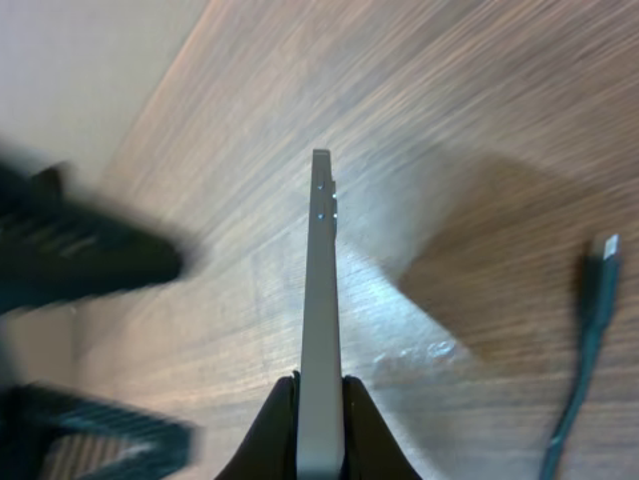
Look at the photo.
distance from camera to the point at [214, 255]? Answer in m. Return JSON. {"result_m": 0.377}
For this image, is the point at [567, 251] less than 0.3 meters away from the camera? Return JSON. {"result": true}
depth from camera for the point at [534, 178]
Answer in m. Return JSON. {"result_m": 0.167}
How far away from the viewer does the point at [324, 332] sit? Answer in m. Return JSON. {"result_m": 0.088}
